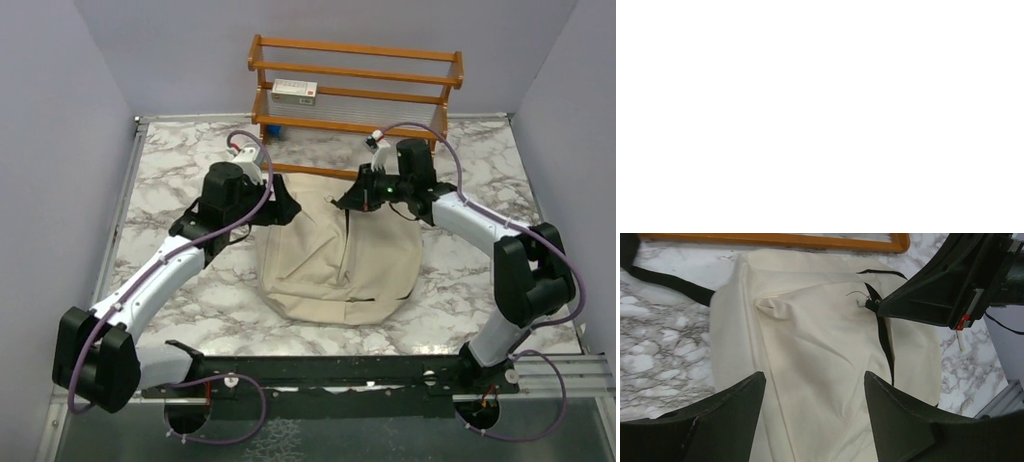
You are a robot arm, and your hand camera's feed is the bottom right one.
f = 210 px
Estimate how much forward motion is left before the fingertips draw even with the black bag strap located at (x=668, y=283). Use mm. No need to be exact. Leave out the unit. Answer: 164
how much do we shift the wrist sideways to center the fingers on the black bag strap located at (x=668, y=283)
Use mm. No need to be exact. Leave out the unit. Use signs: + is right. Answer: -200
